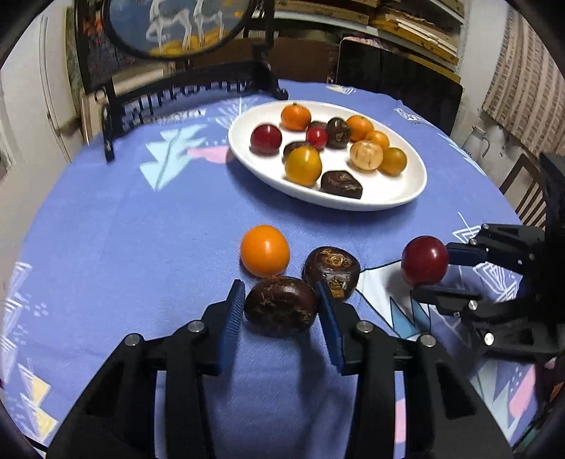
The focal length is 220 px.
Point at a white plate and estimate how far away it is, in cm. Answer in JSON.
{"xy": [383, 191], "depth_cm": 22.5}
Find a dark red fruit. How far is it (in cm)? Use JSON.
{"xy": [424, 263], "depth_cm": 12.3}
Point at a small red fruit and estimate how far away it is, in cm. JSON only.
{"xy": [316, 134], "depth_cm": 25.2}
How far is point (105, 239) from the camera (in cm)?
16.9
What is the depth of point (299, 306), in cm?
10.5
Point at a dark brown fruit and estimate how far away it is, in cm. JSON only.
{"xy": [334, 267], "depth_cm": 14.8}
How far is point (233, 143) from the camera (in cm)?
21.3
